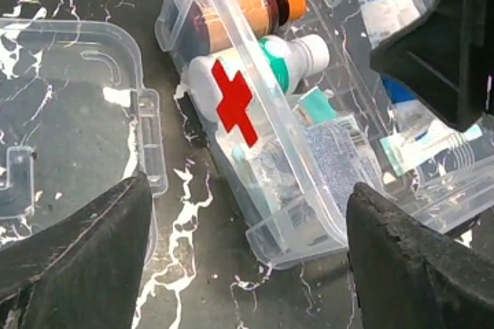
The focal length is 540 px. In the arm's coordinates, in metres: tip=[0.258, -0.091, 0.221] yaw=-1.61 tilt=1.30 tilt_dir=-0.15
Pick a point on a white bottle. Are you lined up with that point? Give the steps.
White bottle: at (283, 59)
Going straight down, the gripper lands at: (131, 282)
Error right in the picture ≈ 0.083 m
Error up in the picture ≈ 0.147 m
Picture right, in the arm's axes = (cos(yaw), sin(yaw)) = (cos(-1.61), sin(-1.61)) = (-0.039, -0.999)
Picture up, in the arm's axes = (-sin(yaw), cos(yaw)) = (0.999, -0.039)
Move = error right × picture right + error up × picture up = 0.083 × (-0.039, -0.999) + 0.147 × (0.999, -0.039) = (0.144, -0.089) m
Goal = tip + move = (0.258, -0.091) + (0.144, -0.089) = (0.402, -0.180) m
Length of the move = √(0.144² + (-0.089)²) = 0.169 m
Lined up (within 0.02 m)? 0.169 ≥ 0.02, so no
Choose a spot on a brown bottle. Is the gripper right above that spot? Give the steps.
Brown bottle: at (235, 13)
Going straight down, the gripper lands at: (131, 282)
Error right in the picture ≈ 0.024 m
Error up in the picture ≈ 0.122 m
Picture right, in the arm's axes = (cos(yaw), sin(yaw)) = (cos(-1.61), sin(-1.61)) = (-0.039, -0.999)
Picture up, in the arm's axes = (-sin(yaw), cos(yaw)) = (0.999, -0.039)
Move = error right × picture right + error up × picture up = 0.024 × (-0.039, -0.999) + 0.122 × (0.999, -0.039) = (0.121, -0.029) m
Goal = tip + move = (0.258, -0.091) + (0.121, -0.029) = (0.379, -0.120) m
Length of the move = √(0.121² + (-0.029)²) = 0.124 m
Lined up (within 0.02 m)? 0.124 ≥ 0.02, so no
